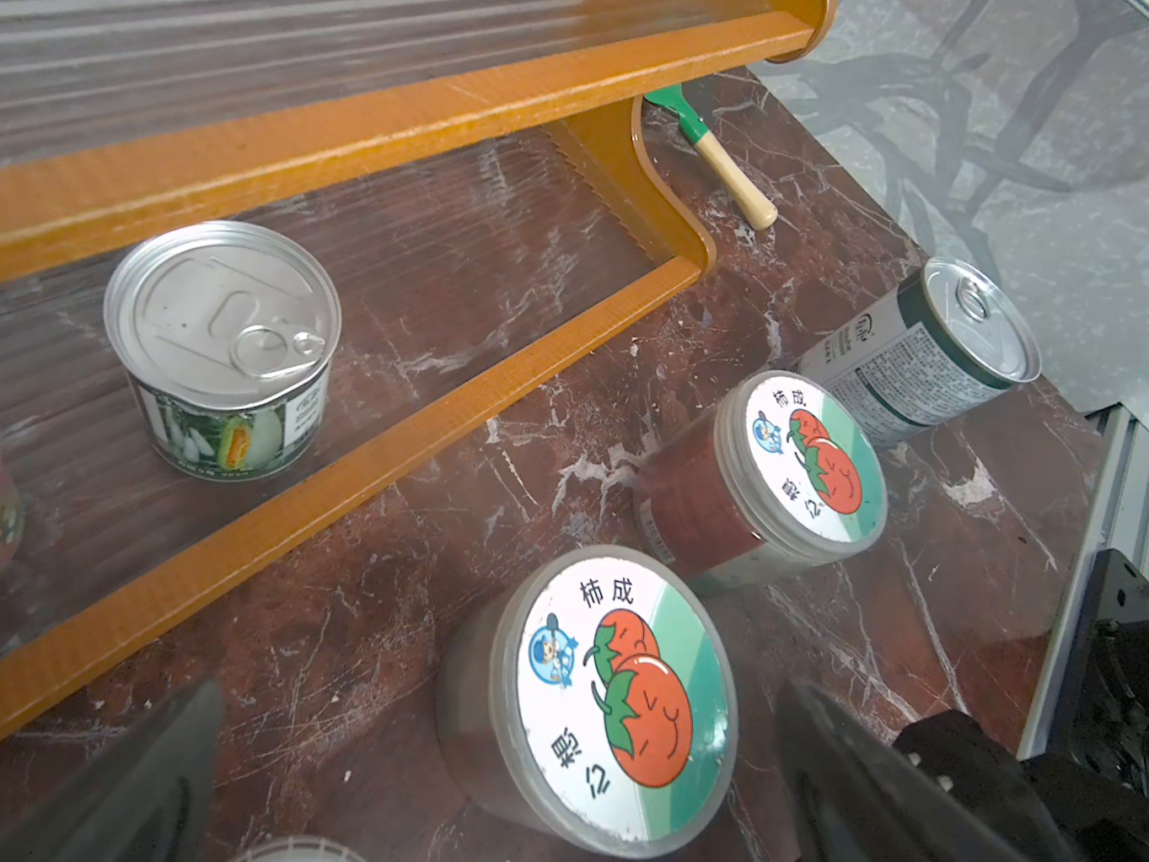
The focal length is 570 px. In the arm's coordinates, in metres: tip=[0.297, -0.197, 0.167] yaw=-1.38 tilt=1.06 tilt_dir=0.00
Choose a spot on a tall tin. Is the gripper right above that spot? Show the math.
Tall tin: pixel (936, 347)
Going straight down, the gripper lands at: (360, 748)
Error right in the picture: about 0.255 m
Error up in the picture: about 0.164 m
Picture right, in the arm's axes = (cos(yaw), sin(yaw)) = (cos(-1.38), sin(-1.38)) = (0.190, -0.982)
Picture up, in the arm's axes = (-sin(yaw), cos(yaw)) = (0.982, 0.190)
Move = error right * picture right + error up * picture up = 0.255 * (0.190, -0.982) + 0.164 * (0.982, 0.190) = (0.209, -0.219) m
Target = tip + move = (0.297, -0.197) + (0.209, -0.219) = (0.506, -0.416) m
Length of the move = sqrt(0.209^2 + (-0.219)^2) = 0.303 m
Lined up (within 0.02 m)? 0.303 >= 0.02, so no
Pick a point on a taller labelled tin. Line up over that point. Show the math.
Taller labelled tin: pixel (222, 313)
Going straight down, the gripper lands at: (360, 748)
Error right in the picture: about -0.074 m
Error up in the picture: about 0.121 m
Picture right, in the arm's axes = (cos(yaw), sin(yaw)) = (cos(-1.38), sin(-1.38)) = (0.190, -0.982)
Picture up, in the arm's axes = (-sin(yaw), cos(yaw)) = (0.982, 0.190)
Move = error right * picture right + error up * picture up = -0.074 * (0.190, -0.982) + 0.121 * (0.982, 0.190) = (0.105, 0.096) m
Target = tip + move = (0.297, -0.197) + (0.105, 0.096) = (0.402, -0.101) m
Length of the move = sqrt(0.105^2 + 0.096^2) = 0.142 m
Lined up before moving (within 0.02 m)? 0.142 >= 0.02, so no
